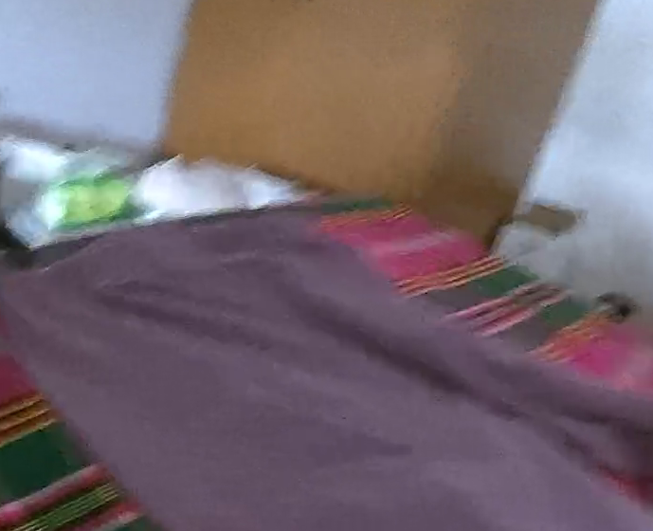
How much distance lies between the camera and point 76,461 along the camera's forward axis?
24.3 centimetres

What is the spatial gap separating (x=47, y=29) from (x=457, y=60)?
0.923 metres

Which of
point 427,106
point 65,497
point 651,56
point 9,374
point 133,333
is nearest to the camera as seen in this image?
point 65,497

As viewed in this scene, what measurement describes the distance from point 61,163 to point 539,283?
0.894 m

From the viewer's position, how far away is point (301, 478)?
25.0 centimetres

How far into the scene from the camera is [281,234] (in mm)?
491

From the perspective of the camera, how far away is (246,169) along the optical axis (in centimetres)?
137.1

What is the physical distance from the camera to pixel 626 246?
53.64 inches

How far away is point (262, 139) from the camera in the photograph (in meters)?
1.327

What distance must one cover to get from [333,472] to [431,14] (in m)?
0.988

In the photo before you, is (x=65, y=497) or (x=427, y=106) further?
(x=427, y=106)

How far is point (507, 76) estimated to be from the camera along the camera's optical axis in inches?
45.39

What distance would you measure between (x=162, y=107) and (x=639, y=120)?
1.239 metres

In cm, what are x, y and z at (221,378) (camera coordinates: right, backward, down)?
(-5.7, -30.5, 5.9)

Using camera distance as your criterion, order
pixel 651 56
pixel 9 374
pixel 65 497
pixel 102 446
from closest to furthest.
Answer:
1. pixel 65 497
2. pixel 102 446
3. pixel 9 374
4. pixel 651 56

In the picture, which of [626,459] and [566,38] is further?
[566,38]

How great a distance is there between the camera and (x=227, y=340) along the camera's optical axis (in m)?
0.338

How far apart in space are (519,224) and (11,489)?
4.612 feet

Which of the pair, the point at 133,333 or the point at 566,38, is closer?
the point at 133,333

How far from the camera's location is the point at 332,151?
120.4 cm

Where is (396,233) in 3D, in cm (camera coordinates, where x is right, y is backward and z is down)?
(8.0, -67.4, -3.8)

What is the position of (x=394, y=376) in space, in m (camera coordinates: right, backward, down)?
(0.040, -0.338, 0.066)

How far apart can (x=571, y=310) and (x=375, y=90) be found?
0.681 meters
